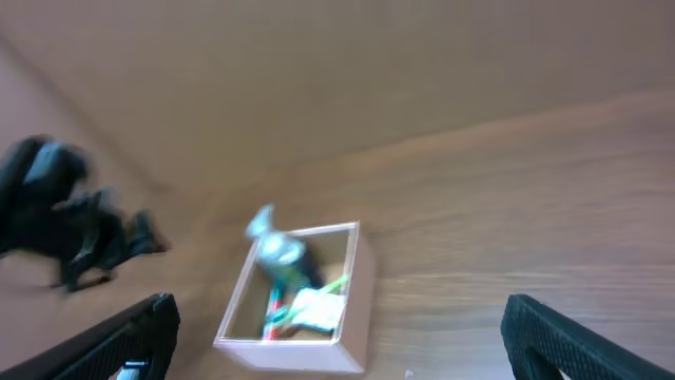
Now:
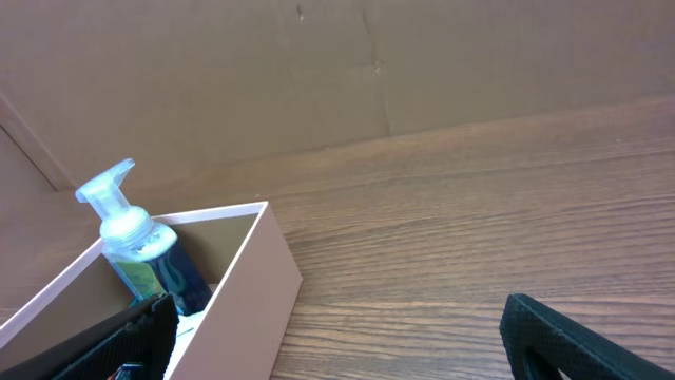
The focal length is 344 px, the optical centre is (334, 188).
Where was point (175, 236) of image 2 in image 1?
[304, 247]
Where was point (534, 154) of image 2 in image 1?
[532, 154]
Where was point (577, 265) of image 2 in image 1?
[549, 246]
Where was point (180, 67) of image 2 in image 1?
[251, 98]
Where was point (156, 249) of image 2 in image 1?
[294, 256]
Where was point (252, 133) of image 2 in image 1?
[311, 141]
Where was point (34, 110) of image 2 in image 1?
[137, 138]
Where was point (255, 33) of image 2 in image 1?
[309, 70]
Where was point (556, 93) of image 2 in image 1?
[554, 94]
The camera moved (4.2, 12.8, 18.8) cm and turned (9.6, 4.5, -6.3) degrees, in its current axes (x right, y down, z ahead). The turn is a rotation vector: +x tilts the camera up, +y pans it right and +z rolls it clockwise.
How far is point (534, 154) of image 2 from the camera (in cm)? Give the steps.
In image 1: (532, 154)
Lens distortion: small
With the camera's turn undone = (532, 154) rotated by (-9.6, -4.5, 6.3) degrees = (497, 232)
Disparity in y = 232 - 154 = 78 px
Pixels from centre = 232 - 188 = 44 px
Depth = (focal length * move down - pixels from centre * move ahead) / disparity = (344 * 12.8 - 44 * 18.8) / 78 = (4403.2 - 827.2) / 78 = 3576 / 78 = 45.8 cm
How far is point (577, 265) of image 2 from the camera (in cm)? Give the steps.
In image 1: (549, 246)
Lens distortion: small
With the camera's turn undone = (549, 246) rotated by (-9.6, -4.5, 6.3) degrees = (512, 326)
Disparity in x = 512 - 577 = -65 px
Pixels from centre = 512 - 334 = 178 px
Depth = (focal length * move right - pixels from centre * move ahead) / disparity = (344 * 4.2 - 178 * 18.8) / (-65) = (1444.8 - 3346.4) / (-65) = -1901.6 / (-65) = 29.3 cm
